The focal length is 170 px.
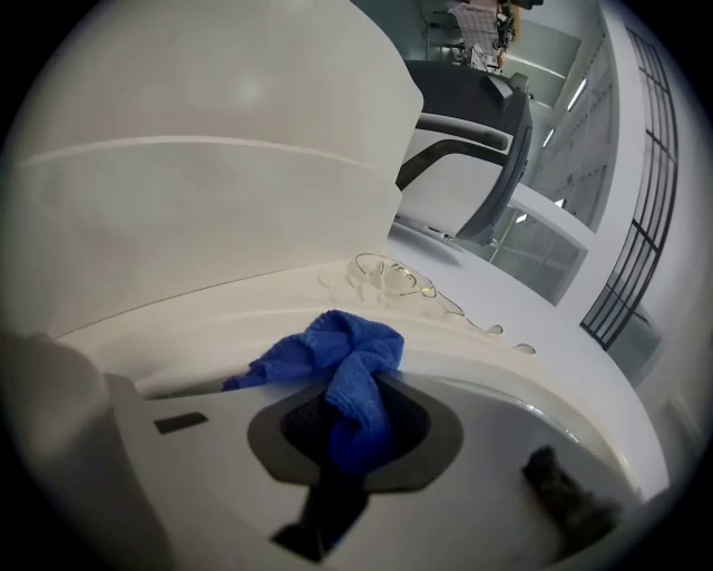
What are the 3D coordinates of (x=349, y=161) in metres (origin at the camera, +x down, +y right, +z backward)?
(-0.152, -0.014, -0.181)

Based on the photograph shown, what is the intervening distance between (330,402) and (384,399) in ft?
0.097

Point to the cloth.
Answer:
(340, 363)

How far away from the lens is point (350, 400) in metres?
0.074

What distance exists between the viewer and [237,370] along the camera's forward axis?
8.7cm

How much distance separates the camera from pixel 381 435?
7.0 centimetres

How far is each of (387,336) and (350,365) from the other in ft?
0.104

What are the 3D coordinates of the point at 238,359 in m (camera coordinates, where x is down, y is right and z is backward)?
(0.048, -0.078, -0.089)

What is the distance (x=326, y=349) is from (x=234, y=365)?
0.061 m

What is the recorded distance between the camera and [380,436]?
7.0cm

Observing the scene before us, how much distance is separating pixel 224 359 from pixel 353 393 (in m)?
0.083

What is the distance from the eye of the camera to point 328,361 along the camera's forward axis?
97 mm

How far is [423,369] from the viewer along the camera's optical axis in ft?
0.457

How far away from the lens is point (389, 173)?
0.370 metres

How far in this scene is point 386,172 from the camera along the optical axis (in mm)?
358
